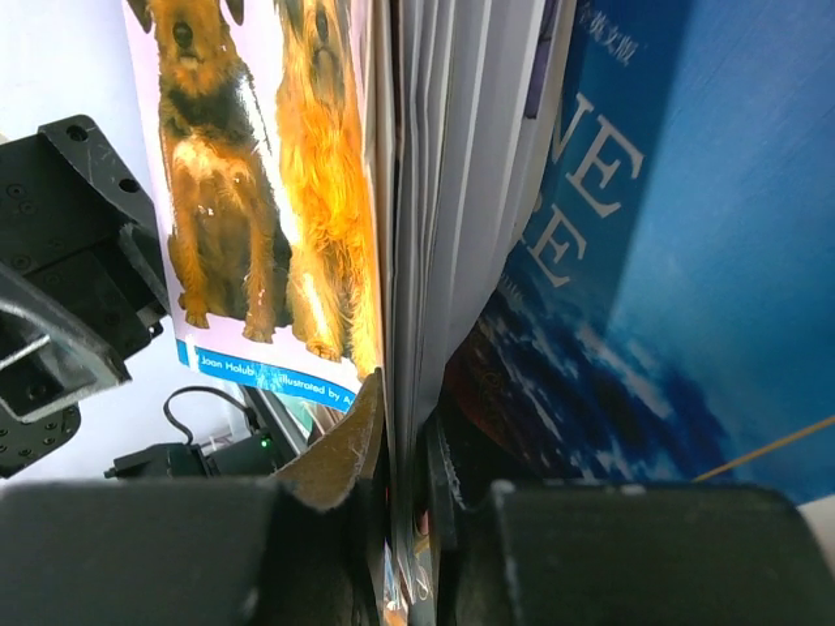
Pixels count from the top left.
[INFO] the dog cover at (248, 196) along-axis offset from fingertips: 0.052 m
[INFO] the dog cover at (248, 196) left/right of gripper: left
